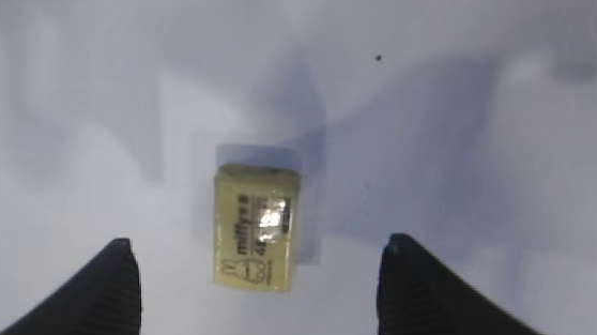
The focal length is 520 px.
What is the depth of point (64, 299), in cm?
8.9
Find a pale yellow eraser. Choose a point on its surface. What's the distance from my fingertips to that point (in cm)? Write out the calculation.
Where the fingertips would meet: at (254, 250), depth ≈ 12.1 cm
Pale yellow eraser: at (256, 198), depth ≈ 13.3 cm
Ahead = object depth - fingertip depth = 13.3 - 12.1 = 1.2 cm
Right of the fingertips ≈ 0.0 cm
Down from the fingertips ≈ -1.1 cm
Distance = √(ahead² + right² + down²) = √(1.2² + 0.0² + (-1.1)²) = 1.6 cm
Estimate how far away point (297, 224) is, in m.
0.147
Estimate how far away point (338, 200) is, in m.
0.142
